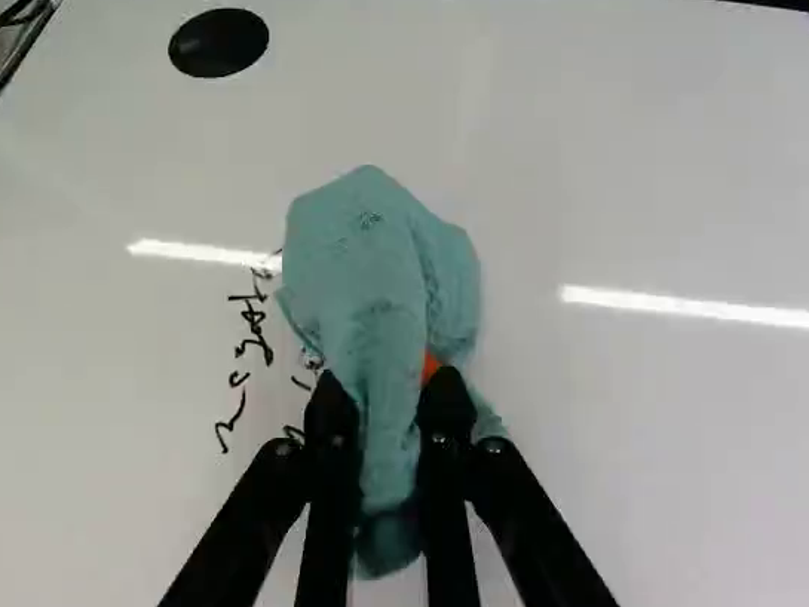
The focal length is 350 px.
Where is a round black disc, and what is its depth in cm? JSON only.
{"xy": [220, 42], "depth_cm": 30.1}
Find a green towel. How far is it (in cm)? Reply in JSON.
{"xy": [379, 290], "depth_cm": 13.5}
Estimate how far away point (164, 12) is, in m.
0.316
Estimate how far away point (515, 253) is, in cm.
22.6
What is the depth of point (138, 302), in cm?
22.0
